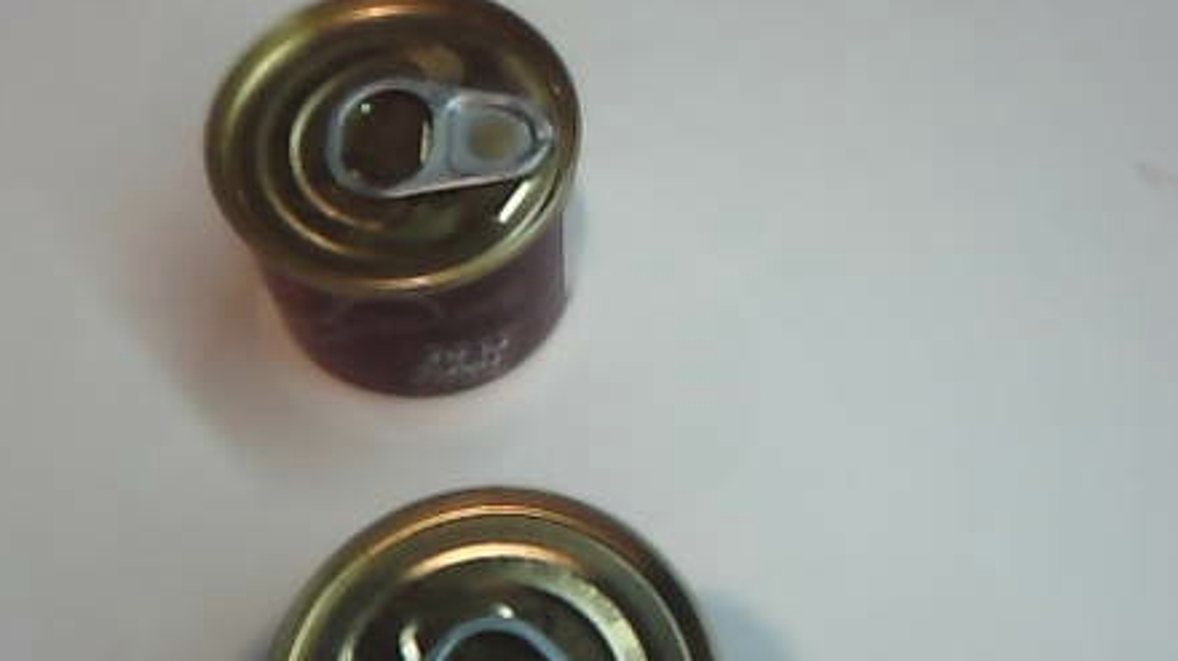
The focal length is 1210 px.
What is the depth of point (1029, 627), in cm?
18.6
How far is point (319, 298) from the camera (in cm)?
17.5
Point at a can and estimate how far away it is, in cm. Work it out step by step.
Location: (394, 132)
Opposite edges: (209, 173), (566, 202)
Size in pixels = sqrt((566 - 209)^2 + (202 - 173)^2) = 358 px
Physical size: about 5.3 cm
Depth = focal length * physical size / size in pixels = 1210 * 5.3 / 358 = 17.9 cm
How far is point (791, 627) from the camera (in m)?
0.187
